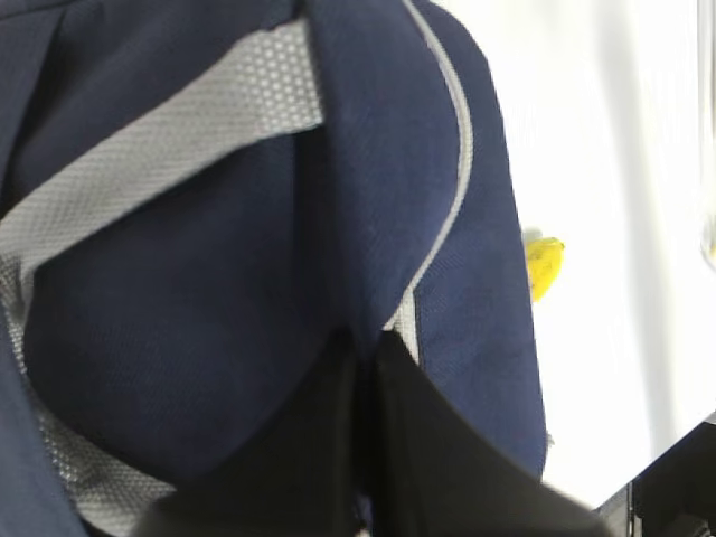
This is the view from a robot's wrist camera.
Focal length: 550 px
Operator: Calculate the distance from the surface at (519, 194) to the surface at (643, 260). Measure in centimeters.
Robot: 19.8 cm
Operator: Could you estimate how far the surface at (519, 194) is from the camera (centimeters)?
Robot: 48.3 cm
Operator: Which is the more distant of the surface at (614, 303) and the surface at (224, 478)?
Robot: The surface at (614, 303)
Operator: Distance of the surface at (593, 177) from the lens (centimeters)?
Robot: 53.5 cm
Operator: How much depth separates the surface at (556, 33) from the surface at (643, 260) (centimeters)?
Robot: 8.3 cm
Operator: How far away from the viewer does the surface at (548, 301) sit (centimeters)?
Robot: 51.1 cm
